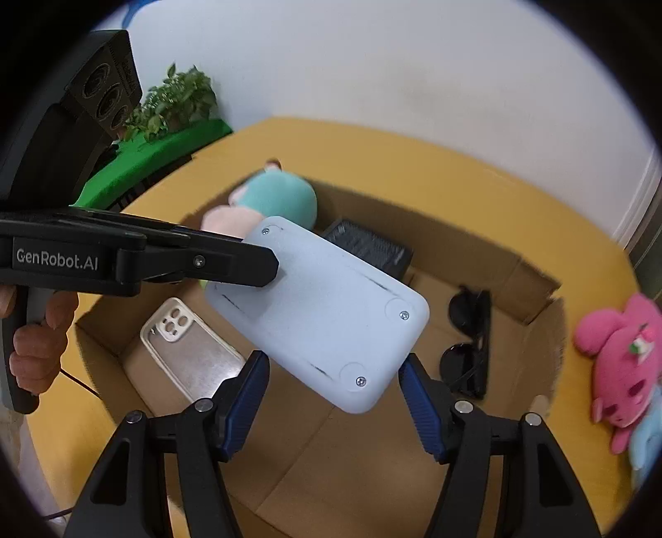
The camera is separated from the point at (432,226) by twenty-seven centimetres.
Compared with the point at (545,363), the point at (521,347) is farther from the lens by six centimetres.
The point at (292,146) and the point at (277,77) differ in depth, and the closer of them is the point at (292,146).
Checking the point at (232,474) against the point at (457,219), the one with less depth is the point at (232,474).
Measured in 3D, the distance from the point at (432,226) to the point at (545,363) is twenty centimetres.
